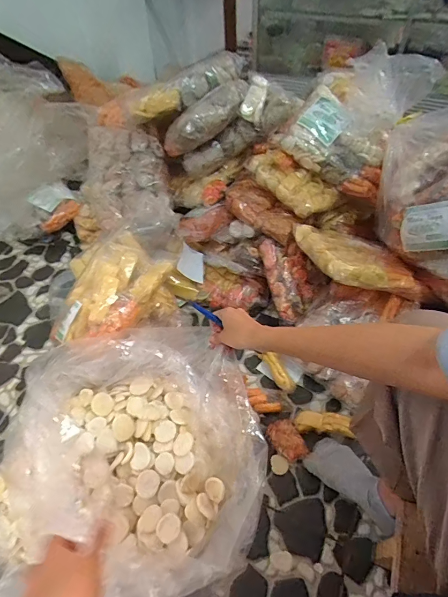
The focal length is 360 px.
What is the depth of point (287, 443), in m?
0.70
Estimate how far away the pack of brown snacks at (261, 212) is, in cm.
87.2
